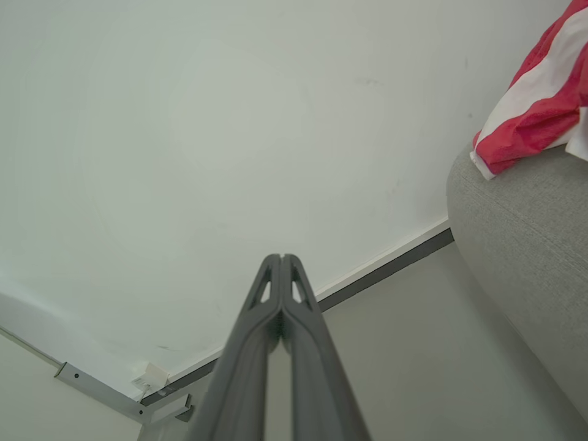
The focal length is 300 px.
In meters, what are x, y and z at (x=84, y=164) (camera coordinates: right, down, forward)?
(-0.454, -0.121, 0.637)

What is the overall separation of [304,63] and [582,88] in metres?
0.438

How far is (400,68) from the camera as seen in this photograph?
0.561 metres

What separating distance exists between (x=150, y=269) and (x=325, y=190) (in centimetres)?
49.8

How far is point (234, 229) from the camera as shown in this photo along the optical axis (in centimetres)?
71.4

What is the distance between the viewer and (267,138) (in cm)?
61.6

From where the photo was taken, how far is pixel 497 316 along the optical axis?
1.750 ft

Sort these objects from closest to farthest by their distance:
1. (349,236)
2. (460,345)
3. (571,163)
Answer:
(571,163) → (460,345) → (349,236)

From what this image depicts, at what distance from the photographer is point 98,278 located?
0.784m

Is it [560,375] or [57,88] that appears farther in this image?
[57,88]

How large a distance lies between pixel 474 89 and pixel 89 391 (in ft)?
3.853

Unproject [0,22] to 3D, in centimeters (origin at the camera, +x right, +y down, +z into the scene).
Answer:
(-51.8, -35.2, 50.9)

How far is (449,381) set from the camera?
50.1cm

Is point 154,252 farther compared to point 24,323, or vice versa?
point 24,323

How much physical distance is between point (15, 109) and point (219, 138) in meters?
0.411

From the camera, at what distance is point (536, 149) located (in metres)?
0.261

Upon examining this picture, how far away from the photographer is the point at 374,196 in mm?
678

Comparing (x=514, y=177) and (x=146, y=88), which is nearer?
(x=514, y=177)

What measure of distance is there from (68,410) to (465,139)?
3.774 feet

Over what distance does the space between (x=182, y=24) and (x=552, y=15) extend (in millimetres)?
632

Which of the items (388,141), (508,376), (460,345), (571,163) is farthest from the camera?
(388,141)

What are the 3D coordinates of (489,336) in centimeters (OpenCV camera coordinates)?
(34.5, 20.5, 51.6)

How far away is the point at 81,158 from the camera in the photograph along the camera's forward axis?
632 mm
